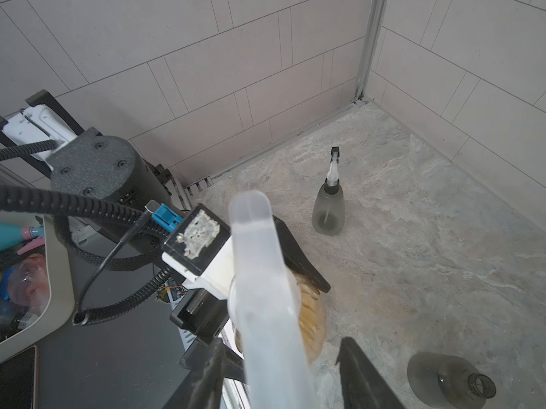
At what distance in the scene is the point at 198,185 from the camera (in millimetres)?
754

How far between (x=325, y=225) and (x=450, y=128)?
464 mm

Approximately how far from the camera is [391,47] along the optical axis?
2.316 ft

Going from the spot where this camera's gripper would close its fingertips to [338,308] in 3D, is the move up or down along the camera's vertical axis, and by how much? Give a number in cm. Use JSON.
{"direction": "down", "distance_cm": 16.2}

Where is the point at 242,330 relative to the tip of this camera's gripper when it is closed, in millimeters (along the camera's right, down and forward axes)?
(-18, -3, 8)

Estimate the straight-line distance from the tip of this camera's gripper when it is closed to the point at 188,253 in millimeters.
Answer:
71

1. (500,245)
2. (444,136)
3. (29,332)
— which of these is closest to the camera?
(29,332)

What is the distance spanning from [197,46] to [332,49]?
414 mm

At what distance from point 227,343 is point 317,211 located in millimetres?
352

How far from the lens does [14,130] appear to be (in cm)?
26.9

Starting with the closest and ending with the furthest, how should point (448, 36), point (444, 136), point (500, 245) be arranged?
point (500, 245)
point (448, 36)
point (444, 136)

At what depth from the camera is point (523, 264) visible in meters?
0.50

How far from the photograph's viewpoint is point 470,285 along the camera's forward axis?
490 mm

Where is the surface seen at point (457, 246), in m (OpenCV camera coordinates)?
(0.451, 0.097, 0.536)

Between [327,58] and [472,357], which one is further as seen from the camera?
[327,58]

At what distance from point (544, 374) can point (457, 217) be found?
32.1cm

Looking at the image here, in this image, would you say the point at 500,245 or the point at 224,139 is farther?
the point at 224,139

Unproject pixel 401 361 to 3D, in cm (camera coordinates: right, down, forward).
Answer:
(25.6, 29.3, 43.1)

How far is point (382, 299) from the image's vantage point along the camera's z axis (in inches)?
19.47

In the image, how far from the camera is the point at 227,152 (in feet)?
2.59

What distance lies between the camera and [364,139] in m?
0.75

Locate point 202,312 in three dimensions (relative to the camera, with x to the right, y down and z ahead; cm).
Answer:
(-5.8, 8.4, 18.8)

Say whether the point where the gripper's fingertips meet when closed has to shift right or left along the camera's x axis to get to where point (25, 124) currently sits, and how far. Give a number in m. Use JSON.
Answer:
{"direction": "left", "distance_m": 0.281}

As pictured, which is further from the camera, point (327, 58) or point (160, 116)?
point (327, 58)

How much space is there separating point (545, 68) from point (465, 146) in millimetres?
213

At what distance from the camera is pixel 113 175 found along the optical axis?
0.18 m

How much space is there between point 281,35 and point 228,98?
204mm
